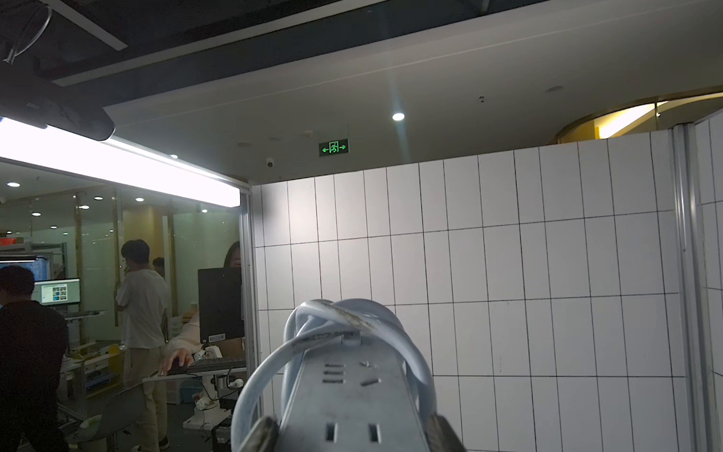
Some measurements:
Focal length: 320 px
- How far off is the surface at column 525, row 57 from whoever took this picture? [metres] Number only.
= 2.280
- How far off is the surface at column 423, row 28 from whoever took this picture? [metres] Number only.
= 2.109
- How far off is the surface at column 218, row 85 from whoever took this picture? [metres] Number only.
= 2.405
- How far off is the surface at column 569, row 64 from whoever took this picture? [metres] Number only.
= 2.404
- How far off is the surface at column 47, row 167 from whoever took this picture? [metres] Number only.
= 0.423
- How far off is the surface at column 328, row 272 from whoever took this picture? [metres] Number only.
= 0.846
